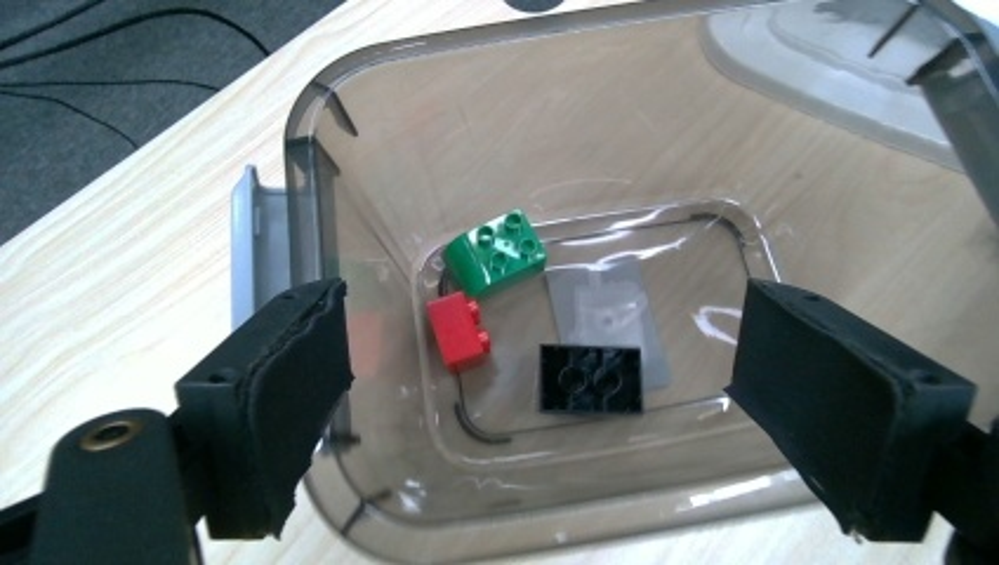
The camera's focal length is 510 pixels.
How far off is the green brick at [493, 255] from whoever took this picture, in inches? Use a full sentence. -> Seen from the camera, the green brick at [493, 255] lies at a depth of 10.3 in.
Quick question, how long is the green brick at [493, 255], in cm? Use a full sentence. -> The object referred to as the green brick at [493, 255] is roughly 4.8 cm long.
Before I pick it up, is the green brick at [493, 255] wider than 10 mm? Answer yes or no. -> Yes.
